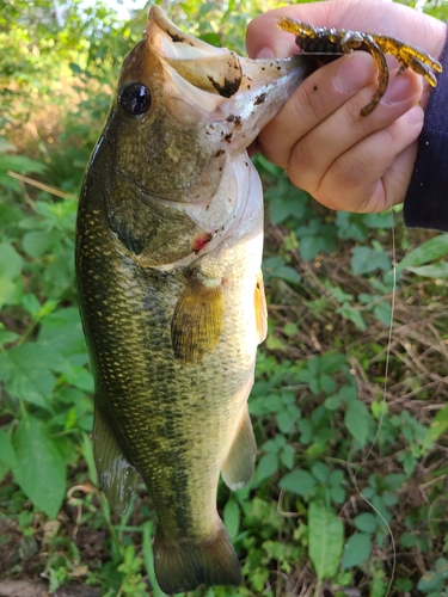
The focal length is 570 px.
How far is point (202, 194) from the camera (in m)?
0.316
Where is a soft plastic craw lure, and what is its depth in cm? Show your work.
Position in the image: (363, 43)
Endpoints: (278, 25), (440, 72)
Span in pixels = sqrt((440 - 278)^2 + (72 - 25)^2) = 169 px
Actual span ≈ 8.5 cm
Distance = focal length * actual span / span in pixels = 570 * 8.5 / 169 = 28.7 cm
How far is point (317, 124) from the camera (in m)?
0.354
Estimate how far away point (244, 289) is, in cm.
34.9
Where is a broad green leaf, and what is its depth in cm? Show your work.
Position in the image: (40, 466)
Endpoints: (26, 417), (53, 517)
Span in pixels = sqrt((53 - 26)^2 + (517 - 417)^2) = 104 px
Actual span ≈ 8.0 cm
Distance = focal length * actual span / span in pixels = 570 * 8.0 / 104 = 43.8 cm
